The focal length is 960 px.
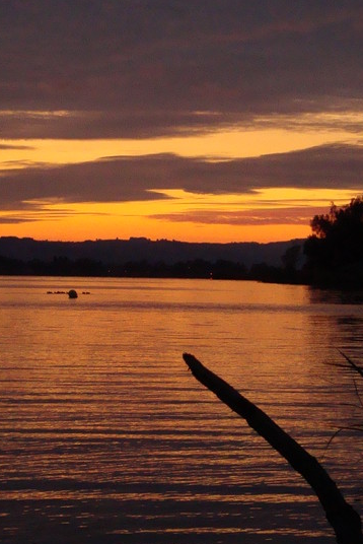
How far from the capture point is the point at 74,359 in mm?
41011

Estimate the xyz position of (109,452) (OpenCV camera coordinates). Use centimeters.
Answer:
(-147, 363, 1985)

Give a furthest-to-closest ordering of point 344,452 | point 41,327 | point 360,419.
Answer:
point 41,327 > point 360,419 > point 344,452

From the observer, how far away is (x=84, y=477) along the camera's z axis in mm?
17586

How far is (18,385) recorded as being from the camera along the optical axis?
3135 cm

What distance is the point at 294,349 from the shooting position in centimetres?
4723

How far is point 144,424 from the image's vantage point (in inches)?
928

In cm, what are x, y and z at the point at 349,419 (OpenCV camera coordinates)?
(431, 378, 2538)

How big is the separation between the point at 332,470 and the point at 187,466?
271 centimetres

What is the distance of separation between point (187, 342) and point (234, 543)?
1481 inches

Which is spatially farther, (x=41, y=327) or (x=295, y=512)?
(x=41, y=327)

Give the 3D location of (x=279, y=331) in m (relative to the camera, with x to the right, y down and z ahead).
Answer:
(6.22, 3.76, 62.26)

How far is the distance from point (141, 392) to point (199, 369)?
25926 millimetres

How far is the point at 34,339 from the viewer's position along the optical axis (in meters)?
52.3

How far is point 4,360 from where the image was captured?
39.8m

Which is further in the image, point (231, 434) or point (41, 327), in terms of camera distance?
point (41, 327)

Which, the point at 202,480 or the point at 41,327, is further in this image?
the point at 41,327

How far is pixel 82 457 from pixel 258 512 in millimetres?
5103

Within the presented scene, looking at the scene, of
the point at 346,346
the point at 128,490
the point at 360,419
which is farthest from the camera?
the point at 346,346

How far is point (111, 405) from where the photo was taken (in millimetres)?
26789

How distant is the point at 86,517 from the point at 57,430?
7880 mm

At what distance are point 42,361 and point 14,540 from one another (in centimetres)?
2680

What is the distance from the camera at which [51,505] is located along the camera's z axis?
15363 millimetres
